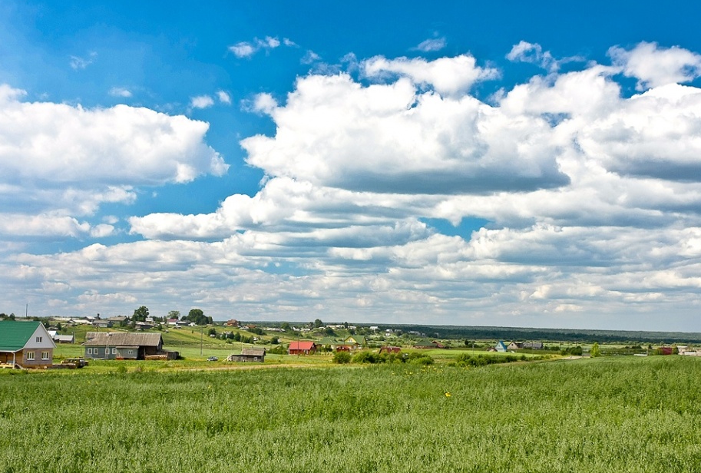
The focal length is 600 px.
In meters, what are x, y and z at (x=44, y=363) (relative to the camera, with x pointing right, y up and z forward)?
(-39.81, -16.57, 78.97)

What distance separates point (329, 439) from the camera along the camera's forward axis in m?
16.4

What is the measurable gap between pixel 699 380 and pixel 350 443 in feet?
64.8

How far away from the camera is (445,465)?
1274cm

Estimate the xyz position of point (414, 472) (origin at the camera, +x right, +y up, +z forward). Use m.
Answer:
(1.33, -4.88, 12.50)

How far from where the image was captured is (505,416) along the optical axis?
18914 mm

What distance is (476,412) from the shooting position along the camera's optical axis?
66.8 feet

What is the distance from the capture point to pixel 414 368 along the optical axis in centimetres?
4537

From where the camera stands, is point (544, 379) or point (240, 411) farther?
point (544, 379)

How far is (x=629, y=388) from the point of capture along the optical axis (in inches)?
1000

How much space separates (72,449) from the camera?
15.5m

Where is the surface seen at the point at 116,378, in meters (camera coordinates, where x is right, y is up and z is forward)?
(-14.92, -9.08, 38.60)

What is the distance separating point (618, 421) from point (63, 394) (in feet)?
82.6

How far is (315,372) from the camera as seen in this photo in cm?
4263

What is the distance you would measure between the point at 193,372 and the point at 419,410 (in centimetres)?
2878

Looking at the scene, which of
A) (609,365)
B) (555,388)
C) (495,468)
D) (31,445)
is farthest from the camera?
(609,365)

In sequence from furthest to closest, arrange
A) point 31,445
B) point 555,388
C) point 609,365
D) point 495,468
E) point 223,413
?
point 609,365 > point 555,388 > point 223,413 > point 31,445 > point 495,468

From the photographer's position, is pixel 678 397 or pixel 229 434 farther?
pixel 678 397

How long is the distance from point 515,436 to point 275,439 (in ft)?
20.9

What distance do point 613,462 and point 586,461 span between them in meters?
0.53

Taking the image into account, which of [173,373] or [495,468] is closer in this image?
[495,468]

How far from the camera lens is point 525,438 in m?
14.9

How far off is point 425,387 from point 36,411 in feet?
53.2
